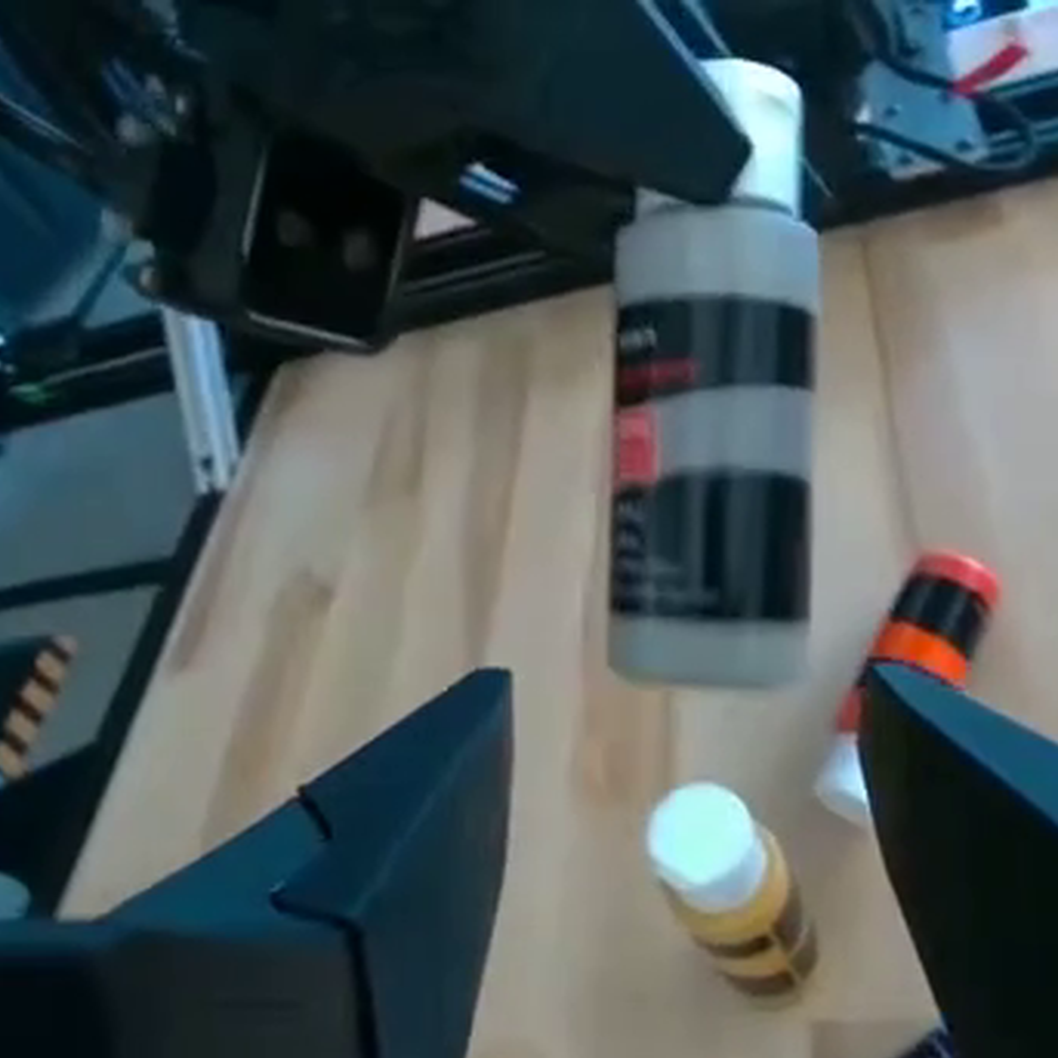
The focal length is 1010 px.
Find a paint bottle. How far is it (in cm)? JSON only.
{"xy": [714, 260], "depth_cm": 15.7}
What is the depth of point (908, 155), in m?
0.532
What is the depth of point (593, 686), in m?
0.415
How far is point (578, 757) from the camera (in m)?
0.396
